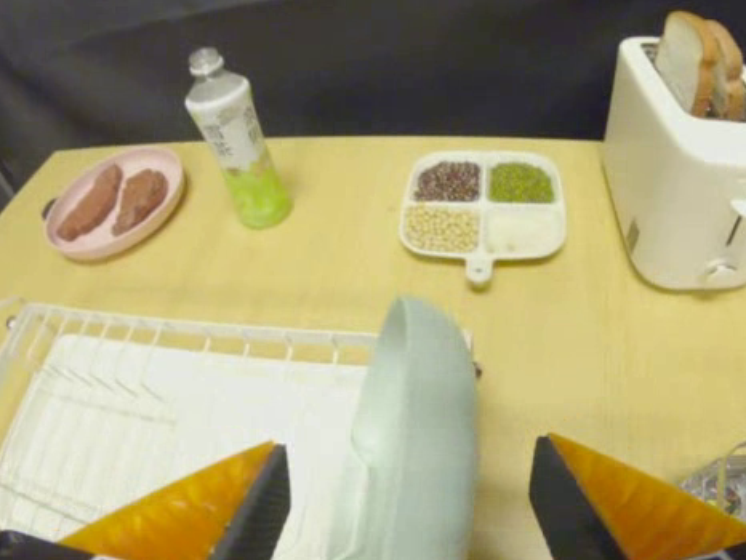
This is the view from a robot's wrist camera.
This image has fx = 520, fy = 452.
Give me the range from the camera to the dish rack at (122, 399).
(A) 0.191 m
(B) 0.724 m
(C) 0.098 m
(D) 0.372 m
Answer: (D) 0.372 m
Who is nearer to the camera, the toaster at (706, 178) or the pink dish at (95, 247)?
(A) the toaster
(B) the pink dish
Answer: (A) the toaster
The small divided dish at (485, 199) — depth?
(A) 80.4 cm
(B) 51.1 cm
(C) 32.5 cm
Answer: (B) 51.1 cm
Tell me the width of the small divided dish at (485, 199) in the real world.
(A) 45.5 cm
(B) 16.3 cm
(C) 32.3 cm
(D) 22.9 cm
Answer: (B) 16.3 cm
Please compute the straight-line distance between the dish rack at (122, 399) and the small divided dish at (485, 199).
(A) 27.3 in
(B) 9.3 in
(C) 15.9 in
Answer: (C) 15.9 in
